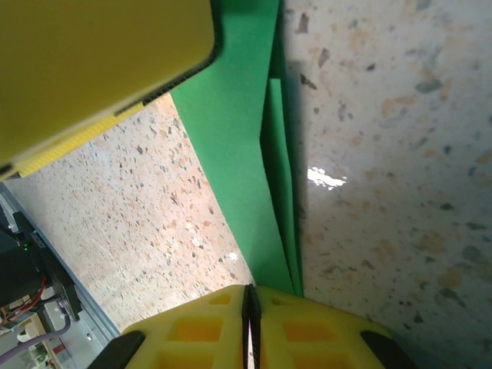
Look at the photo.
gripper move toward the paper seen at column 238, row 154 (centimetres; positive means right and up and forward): 0, 5, 0
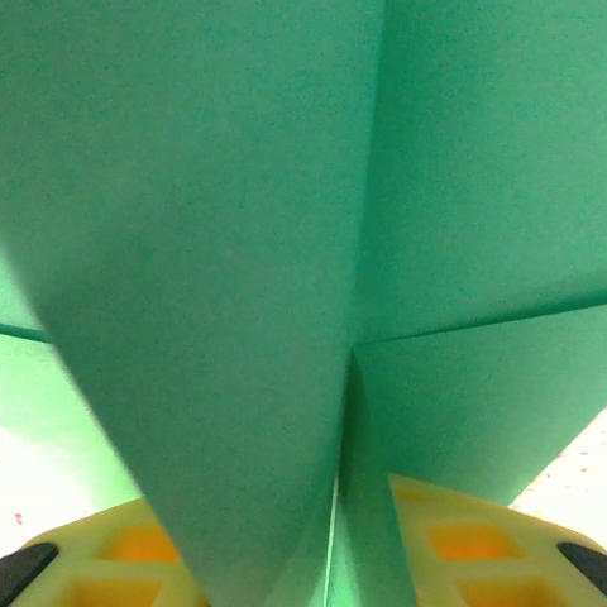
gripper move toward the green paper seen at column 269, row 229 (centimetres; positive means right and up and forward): 0, 5, -1
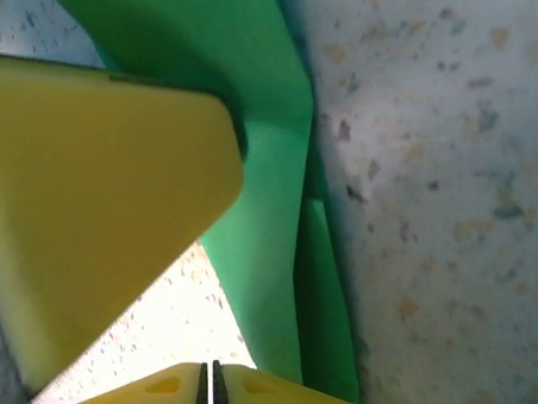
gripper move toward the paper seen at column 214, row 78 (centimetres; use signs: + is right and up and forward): 0, 6, 2
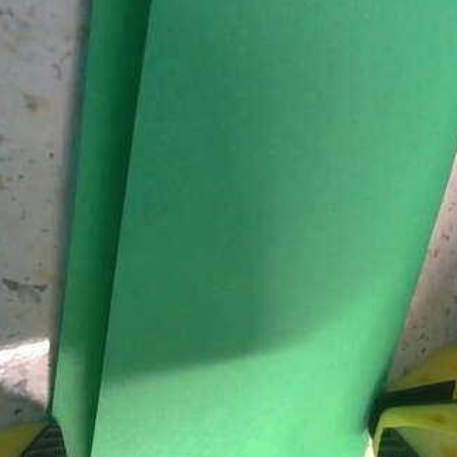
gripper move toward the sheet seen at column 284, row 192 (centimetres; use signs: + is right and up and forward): 1, 3, 3
